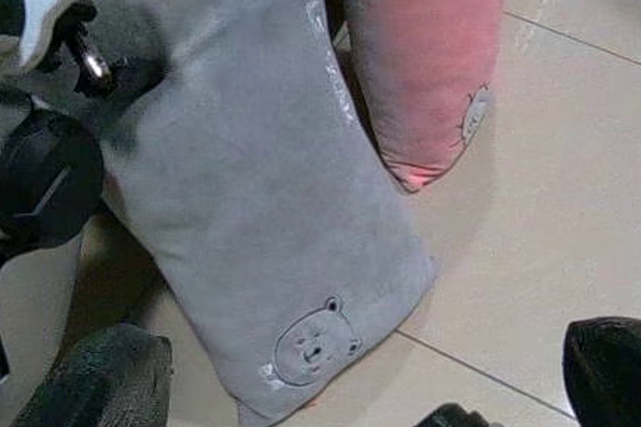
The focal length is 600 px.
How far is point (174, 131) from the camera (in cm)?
39.8
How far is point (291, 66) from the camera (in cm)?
41.9
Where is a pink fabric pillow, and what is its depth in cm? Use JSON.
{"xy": [422, 8], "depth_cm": 53.1}
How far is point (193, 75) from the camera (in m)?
0.387
